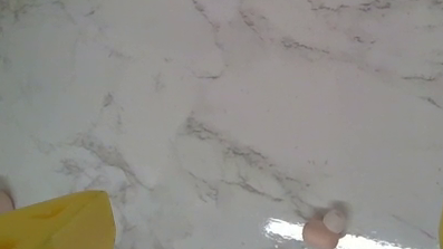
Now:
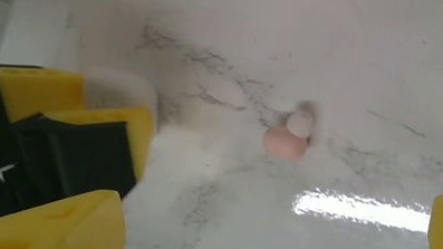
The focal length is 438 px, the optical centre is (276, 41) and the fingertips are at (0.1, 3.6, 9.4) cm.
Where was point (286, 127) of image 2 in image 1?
[322, 222]
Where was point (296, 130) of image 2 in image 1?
[330, 225]
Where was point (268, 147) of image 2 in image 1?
[307, 239]
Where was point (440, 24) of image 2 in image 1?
out of view
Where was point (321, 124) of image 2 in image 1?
[353, 222]
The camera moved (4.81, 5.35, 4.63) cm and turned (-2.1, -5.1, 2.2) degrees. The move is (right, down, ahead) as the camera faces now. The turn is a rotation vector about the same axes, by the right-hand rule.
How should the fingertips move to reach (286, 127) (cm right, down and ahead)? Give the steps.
In image 1: (322, 222)
Lens distortion: small
Corrected for the turn = (322, 222) rotated by (2.1, 5.1, -2.2) degrees = (368, 203)
Disparity in x = 368 − 286 = 82 px
Pixels from centre = 368 − 276 = 92 px
Depth = (focal length × move right − pixels from centre × move ahead) / disparity = (438 × 4.81 − 92 × 4.63) / 82 = (2106.78 − 425.96) / 82 = 1680.82 / 82 = 20.5 cm
Right of the camera = (x − centre x) × depth / focal length = (286 − 276) × 20.5 / 438 = 0.5 cm
Down from the camera = (y − centre y) × depth / focal length = (127 − 41) × 20.5 / 438 = 4.0 cm
From the fingertips = (right, down, depth) − fingertips = (0.5, 4.0, 20.5) − (0.1, 3.6, 9.4) = (0.4, 0.4, 11.1) cm
Would closing now pinch that exact spot? no
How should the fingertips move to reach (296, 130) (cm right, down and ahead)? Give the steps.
In image 1: (330, 225)
Lens distortion: small
Corrected for the turn = (330, 225) rotated by (2.1, 5.1, -2.2) degrees = (376, 206)
Disparity in x = 376 − 296 = 80 px
Pixels from centre = 376 − 276 = 100 px
Depth = (focal length × move right − pixels from centre × move ahead) / disparity = (438 × 4.81 − 100 × 4.63) / 80 = (2106.78 − 463) / 80 = 1643.78 / 80 = 20.5 cm
Right of the camera = (x − centre x) × depth / focal length = (296 − 276) × 20.5 / 438 = 0.9 cm
Down from the camera = (y − centre y) × depth / focal length = (130 − 41) × 20.5 / 438 = 4.2 cm
From the fingertips = (right, down, depth) − fingertips = (0.9, 4.2, 20.5) − (0.1, 3.6, 9.4) = (0.8, 0.6, 11.1) cm
Would closing now pinch that exact spot? no
